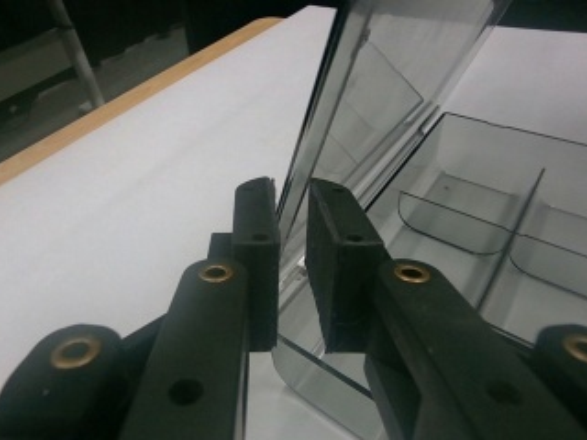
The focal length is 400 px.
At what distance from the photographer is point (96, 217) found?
267mm

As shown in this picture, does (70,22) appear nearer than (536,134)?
No

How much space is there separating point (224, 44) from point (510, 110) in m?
0.366

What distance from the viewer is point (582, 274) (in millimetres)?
195

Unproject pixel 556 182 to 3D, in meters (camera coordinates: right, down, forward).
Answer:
(0.149, -0.021, 0.237)

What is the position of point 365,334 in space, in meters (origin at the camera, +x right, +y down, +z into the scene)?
(0.016, 0.025, 0.089)

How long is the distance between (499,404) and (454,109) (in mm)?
329

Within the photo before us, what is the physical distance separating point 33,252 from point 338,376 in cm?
21.7

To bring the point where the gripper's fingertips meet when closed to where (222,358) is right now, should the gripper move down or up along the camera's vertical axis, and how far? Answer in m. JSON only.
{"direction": "down", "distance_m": 0.018}

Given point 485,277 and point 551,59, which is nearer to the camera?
point 485,277

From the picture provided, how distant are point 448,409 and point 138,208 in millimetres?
256

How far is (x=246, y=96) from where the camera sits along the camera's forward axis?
37.9 centimetres

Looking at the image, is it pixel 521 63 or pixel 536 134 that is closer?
pixel 536 134

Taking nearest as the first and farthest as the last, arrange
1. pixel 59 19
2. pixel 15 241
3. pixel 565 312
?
pixel 565 312 → pixel 15 241 → pixel 59 19

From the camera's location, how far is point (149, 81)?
0.470 m

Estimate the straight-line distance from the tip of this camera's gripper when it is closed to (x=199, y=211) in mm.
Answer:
167

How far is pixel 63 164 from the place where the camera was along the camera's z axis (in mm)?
316

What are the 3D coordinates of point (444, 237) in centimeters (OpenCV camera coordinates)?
(8.5, 1.0, 23.2)

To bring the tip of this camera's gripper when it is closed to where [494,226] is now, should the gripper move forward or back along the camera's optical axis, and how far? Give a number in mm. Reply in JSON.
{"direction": "forward", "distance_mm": 94}

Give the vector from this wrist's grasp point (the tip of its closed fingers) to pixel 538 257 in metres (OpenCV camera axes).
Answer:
(0.118, 0.016, 0.091)

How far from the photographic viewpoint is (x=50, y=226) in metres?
0.263

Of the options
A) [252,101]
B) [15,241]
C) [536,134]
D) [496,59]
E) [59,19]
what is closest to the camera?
[536,134]

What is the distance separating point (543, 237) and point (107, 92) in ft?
6.742

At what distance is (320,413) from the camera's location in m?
0.170

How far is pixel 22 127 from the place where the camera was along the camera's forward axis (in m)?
1.740

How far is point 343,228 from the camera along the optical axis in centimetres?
8.6

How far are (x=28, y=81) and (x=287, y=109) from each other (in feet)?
5.152
